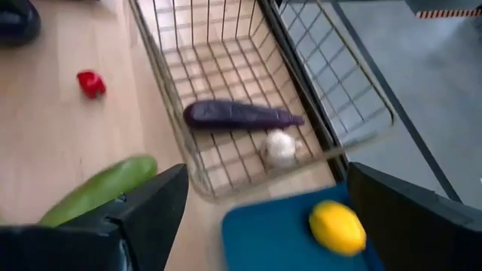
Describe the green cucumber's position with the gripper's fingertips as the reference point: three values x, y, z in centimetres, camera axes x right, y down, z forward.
(-13.6, 2.4, 15.0)
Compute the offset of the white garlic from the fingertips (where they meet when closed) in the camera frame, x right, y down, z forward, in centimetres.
(4.0, -0.7, 19.6)
